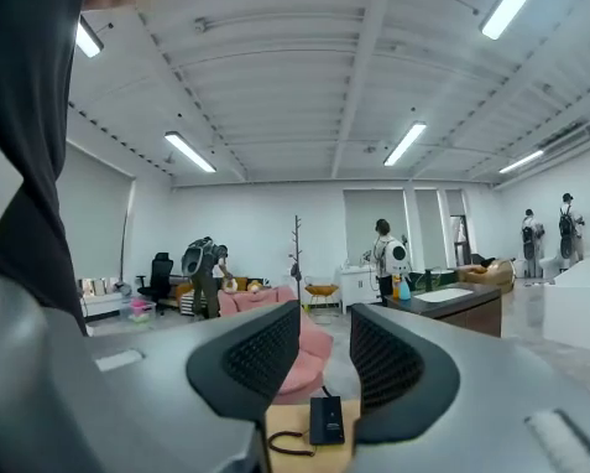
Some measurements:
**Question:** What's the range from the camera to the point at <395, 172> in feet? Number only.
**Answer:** 11.7

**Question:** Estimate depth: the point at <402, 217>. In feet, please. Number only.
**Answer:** 12.3

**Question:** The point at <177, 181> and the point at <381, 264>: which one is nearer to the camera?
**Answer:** point at <381, 264>

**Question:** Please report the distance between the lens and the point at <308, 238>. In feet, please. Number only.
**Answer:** 12.3

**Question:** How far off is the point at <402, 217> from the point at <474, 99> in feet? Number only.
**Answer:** 9.2

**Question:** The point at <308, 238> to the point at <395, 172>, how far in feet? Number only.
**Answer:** 7.9

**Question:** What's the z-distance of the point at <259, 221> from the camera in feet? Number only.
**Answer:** 12.7

